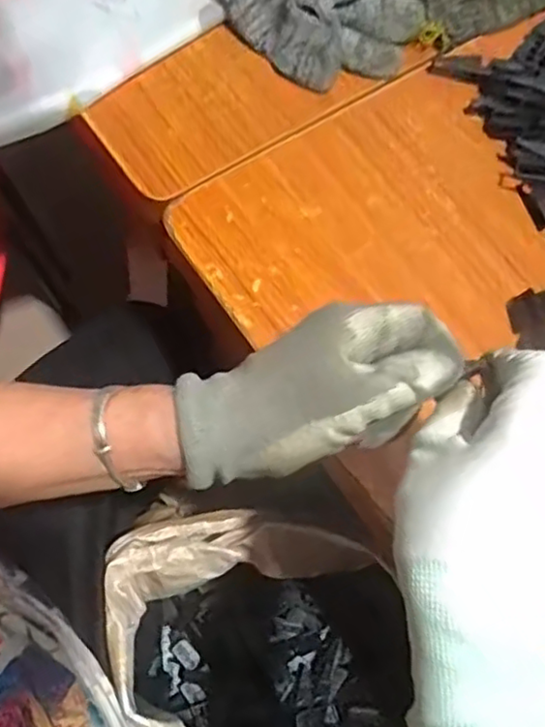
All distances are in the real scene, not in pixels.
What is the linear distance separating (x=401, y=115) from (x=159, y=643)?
0.494 meters

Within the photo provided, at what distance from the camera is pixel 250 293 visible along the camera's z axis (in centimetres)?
42.9

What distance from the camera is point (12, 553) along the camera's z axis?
1.440 ft

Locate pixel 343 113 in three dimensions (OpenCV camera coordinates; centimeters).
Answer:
(4.7, -17.6, 49.4)

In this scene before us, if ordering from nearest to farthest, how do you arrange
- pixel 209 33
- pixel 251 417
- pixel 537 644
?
1. pixel 537 644
2. pixel 251 417
3. pixel 209 33

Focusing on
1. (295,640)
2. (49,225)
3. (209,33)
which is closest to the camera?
(209,33)

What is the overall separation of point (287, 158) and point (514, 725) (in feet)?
1.219

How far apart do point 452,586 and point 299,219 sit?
281 mm

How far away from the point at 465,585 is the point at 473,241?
0.289 m

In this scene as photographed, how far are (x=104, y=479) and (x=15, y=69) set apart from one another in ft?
1.081

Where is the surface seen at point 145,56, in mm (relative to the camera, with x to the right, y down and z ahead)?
(-93, -217, 480)

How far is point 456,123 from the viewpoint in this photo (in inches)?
19.98

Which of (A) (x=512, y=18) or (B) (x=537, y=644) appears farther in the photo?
(A) (x=512, y=18)

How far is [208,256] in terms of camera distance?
1.435 ft

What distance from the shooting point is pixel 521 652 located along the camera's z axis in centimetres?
24.3

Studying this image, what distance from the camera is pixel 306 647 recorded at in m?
0.588

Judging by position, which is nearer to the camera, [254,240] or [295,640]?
[254,240]

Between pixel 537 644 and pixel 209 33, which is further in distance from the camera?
pixel 209 33

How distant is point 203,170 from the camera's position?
0.457 m

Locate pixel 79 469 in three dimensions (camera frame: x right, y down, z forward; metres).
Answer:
(-0.096, 0.053, 0.309)

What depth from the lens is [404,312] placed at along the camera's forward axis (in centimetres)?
32.2

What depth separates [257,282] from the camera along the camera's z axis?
433 mm

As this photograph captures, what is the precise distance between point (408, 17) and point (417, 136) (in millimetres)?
87
